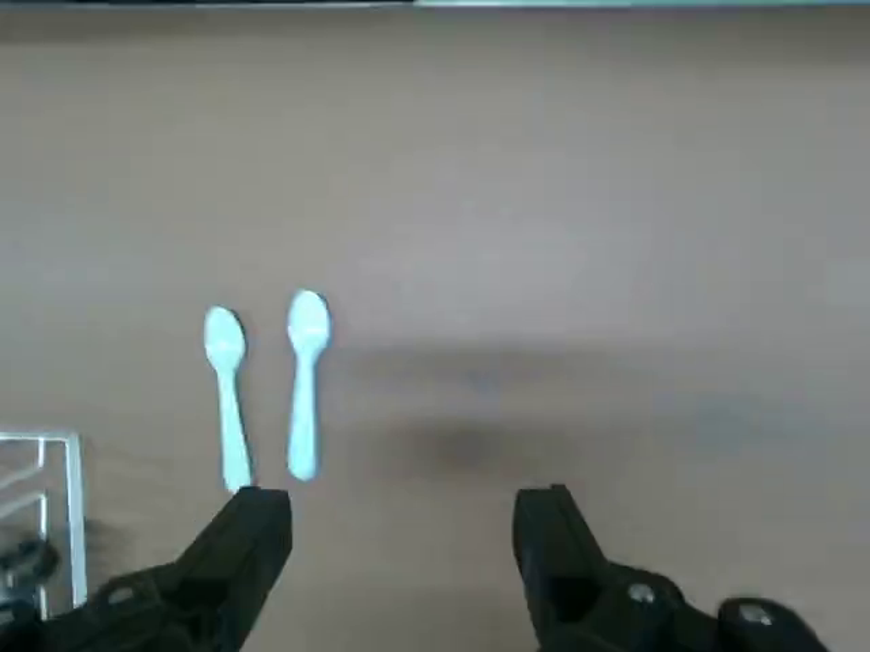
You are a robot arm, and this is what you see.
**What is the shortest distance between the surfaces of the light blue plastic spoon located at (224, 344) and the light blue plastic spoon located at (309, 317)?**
About 3.3 cm.

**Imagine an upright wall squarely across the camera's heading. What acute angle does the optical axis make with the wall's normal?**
About 85°.

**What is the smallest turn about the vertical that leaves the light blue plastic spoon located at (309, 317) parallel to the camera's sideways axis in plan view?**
About 90°.

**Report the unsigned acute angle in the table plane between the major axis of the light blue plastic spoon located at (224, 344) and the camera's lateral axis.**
About 90°.

